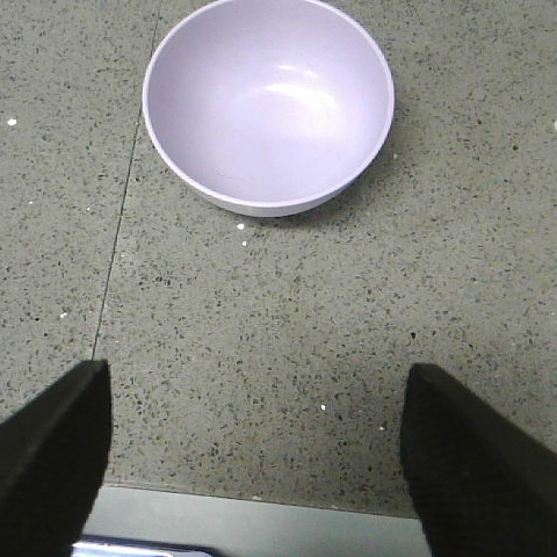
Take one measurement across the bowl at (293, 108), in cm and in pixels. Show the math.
Physical size ≈ 13.2 cm
Edges: (143, 108), (393, 108)
Size in pixels = 393 − 143 = 250 px
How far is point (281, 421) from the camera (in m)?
0.306
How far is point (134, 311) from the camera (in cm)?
32.7
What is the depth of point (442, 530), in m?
0.099
